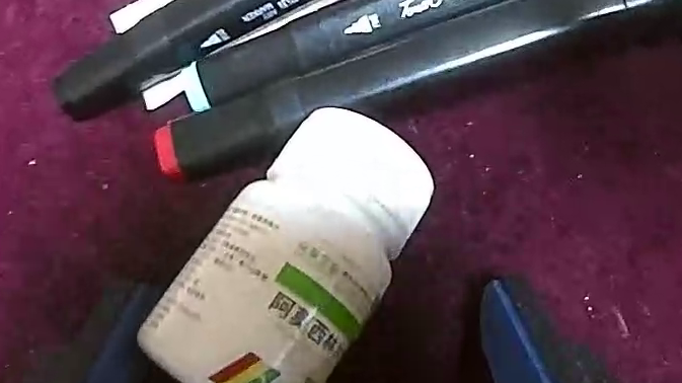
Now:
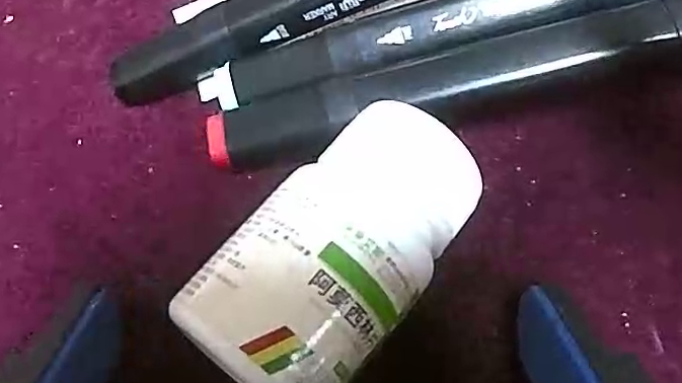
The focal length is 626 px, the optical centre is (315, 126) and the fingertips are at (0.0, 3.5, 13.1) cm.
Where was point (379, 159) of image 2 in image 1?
[325, 170]
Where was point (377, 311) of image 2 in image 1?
[339, 325]
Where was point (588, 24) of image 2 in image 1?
[537, 1]
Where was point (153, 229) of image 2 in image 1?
[115, 247]
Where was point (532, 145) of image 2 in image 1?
[485, 131]
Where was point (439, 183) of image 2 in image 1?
[387, 190]
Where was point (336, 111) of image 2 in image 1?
[284, 115]
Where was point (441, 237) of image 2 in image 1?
[396, 240]
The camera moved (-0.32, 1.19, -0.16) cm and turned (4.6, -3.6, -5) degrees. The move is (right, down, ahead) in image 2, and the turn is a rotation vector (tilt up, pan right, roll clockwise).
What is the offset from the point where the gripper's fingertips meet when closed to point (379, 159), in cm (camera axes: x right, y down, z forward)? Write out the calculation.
In image 1: (325, 170)
Lens distortion: small
Corrected for the turn = (325, 170) rotated by (-4.6, 3.6, 5) degrees = (359, 223)
Disparity in y = 223 - 159 = 64 px
Pixels from centre = 223 - 126 = 97 px
Depth = (focal length × move down - pixels from centre × move ahead) / disparity = (626 × 1.19 - 97 × (-0.16)) / 64 = (744.94 - (-15.52)) / 64 = 760.46 / 64 = 11.9 cm
Right of the camera = (x - centre x) × depth / focal length = (379 - 315) × 11.9 / 626 = 1.2 cm
Down from the camera = (y - centre y) × depth / focal length = (159 - 126) × 11.9 / 626 = 0.6 cm
Offset = (right, down, depth) - fingertips = (1.2, 0.6, 11.9) - (0.0, 3.5, 13.1) = (1.2, -2.9, -1.2) cm
Between the fingers? no
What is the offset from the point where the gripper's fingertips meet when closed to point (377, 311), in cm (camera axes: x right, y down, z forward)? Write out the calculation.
In image 1: (339, 325)
Lens distortion: small
Corrected for the turn = (339, 325) rotated by (-4.6, 3.6, 5) degrees = (360, 386)
Disparity in y = 386 - 311 = 75 px
Pixels from centre = 386 - 126 = 260 px
Depth = (focal length × move down - pixels from centre × move ahead) / disparity = (626 × 1.19 - 260 × (-0.16)) / 75 = (744.94 - (-41.6)) / 75 = 786.54 / 75 = 10.5 cm
Right of the camera = (x - centre x) × depth / focal length = (377 - 315) × 10.5 / 626 = 1.0 cm
Down from the camera = (y - centre y) × depth / focal length = (311 - 126) × 10.5 / 626 = 3.1 cm
Offset = (right, down, depth) - fingertips = (1.0, 3.1, 10.5) - (0.0, 3.5, 13.1) = (1.0, -0.4, -2.6) cm
Between the fingers? yes
